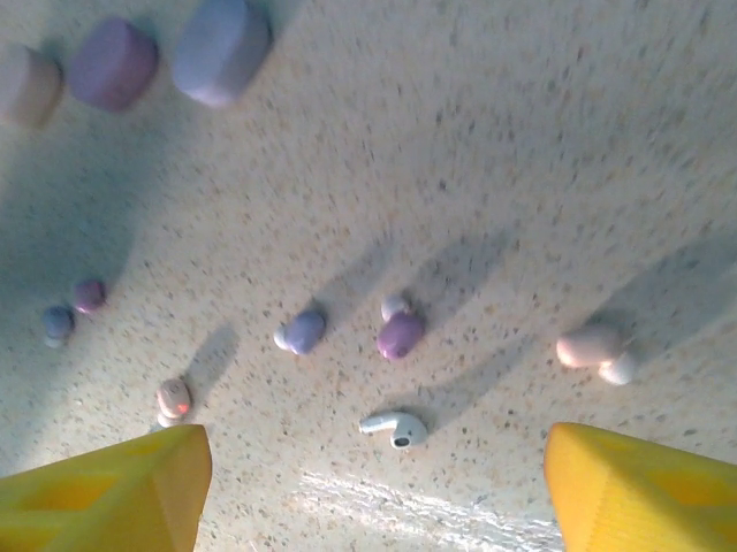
**Question:** Please report the distance between the fingertips and the lilac earbud @ (304,332).
A: 0.085 metres
B: 0.122 metres
C: 0.176 metres
**Answer:** B: 0.122 metres

**Question:** Are the gripper fingertips closer than 0.22 metres to the white earbud @ (395,429)?
A: No
B: Yes
**Answer:** B: Yes

**Question:** What's the forward offset of the purple earbud @ (401,335) from the fingertips along the tool axis?
A: 0.092 metres
B: 0.203 metres
**Answer:** A: 0.092 metres

**Question:** Measure how far the pink earbud @ (590,345) is from the gripper's fingertips.
A: 0.049 metres
B: 0.022 metres
C: 0.229 metres
D: 0.106 metres
**Answer:** D: 0.106 metres

**Question:** Could you tell me how far to the left or right the purple earbud @ (401,335) is from the fingers?
**Answer:** right by 0.011 metres

